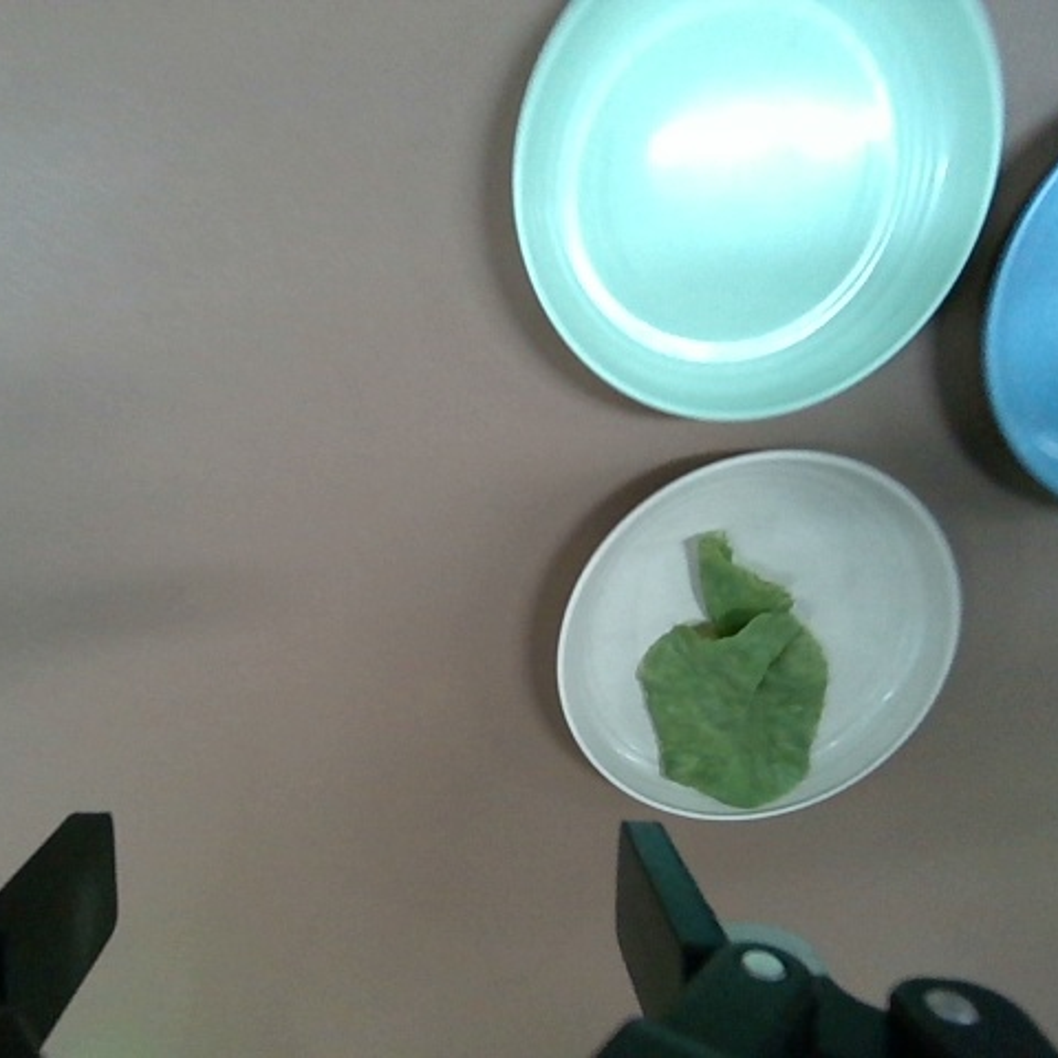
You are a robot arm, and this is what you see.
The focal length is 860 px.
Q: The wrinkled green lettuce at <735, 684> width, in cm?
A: Around 9.3 centimeters.
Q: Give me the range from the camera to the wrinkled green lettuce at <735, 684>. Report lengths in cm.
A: Around 42.6 centimeters.
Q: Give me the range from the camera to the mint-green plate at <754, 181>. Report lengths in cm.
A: Around 36.3 centimeters.
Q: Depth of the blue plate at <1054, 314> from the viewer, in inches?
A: Around 14.8 inches.
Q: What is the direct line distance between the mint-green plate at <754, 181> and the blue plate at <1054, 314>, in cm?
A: Around 15.0 centimeters.
